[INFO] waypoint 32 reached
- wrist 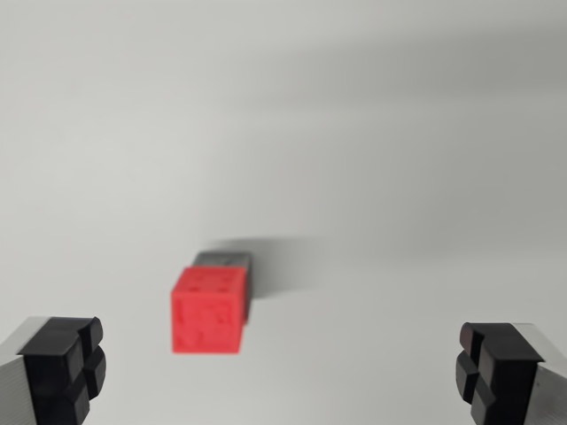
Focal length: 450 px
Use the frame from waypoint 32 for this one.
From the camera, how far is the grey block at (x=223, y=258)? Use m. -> The grey block at (x=223, y=258) sits about 0.444 metres away.
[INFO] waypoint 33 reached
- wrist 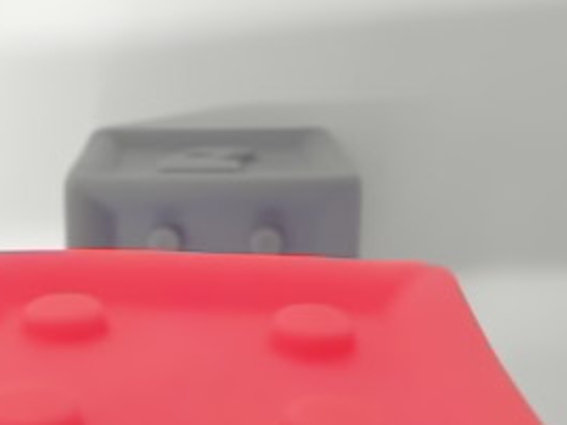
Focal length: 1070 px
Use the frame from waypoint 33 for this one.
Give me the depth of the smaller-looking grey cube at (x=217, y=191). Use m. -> 0.197 metres, roughly.
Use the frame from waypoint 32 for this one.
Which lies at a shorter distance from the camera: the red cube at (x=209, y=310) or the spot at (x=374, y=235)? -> The red cube at (x=209, y=310), it seems.
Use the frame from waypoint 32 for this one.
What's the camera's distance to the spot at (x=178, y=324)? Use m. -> It's about 0.359 metres away.
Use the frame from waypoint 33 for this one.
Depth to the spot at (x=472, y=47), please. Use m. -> The camera is 0.246 metres from the spot at (x=472, y=47).
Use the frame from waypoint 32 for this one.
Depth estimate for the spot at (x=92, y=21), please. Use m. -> I'd estimate 0.403 metres.
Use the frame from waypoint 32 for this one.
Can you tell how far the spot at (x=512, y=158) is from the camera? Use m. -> The depth is 0.432 metres.
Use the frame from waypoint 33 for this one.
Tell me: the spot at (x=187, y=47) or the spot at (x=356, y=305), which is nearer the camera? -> The spot at (x=356, y=305) is closer to the camera.
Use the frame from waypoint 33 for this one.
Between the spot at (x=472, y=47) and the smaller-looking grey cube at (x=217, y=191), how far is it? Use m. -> It comes to 0.080 metres.
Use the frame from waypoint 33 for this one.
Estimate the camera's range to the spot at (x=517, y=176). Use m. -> Its depth is about 0.253 metres.
